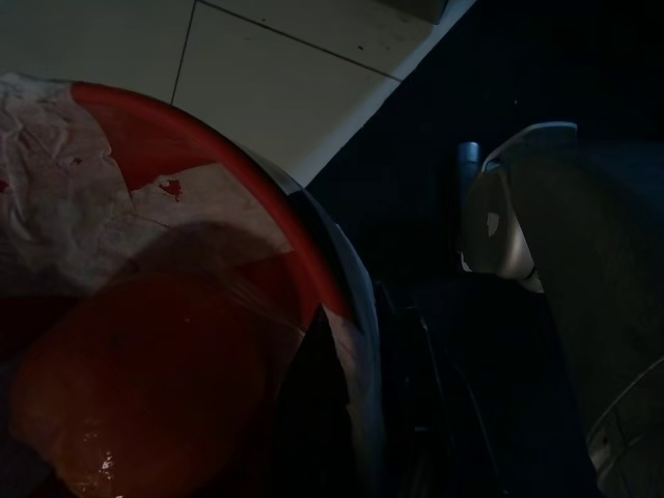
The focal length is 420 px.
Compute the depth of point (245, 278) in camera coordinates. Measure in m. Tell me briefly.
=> About 0.135 metres.
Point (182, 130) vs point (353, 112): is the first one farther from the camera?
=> No
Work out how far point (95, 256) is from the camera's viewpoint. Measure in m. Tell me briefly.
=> The camera is 0.149 metres from point (95, 256).
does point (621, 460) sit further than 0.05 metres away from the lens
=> Yes
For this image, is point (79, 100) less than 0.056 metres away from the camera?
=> No
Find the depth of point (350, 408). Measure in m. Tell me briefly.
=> The depth is 0.067 metres.
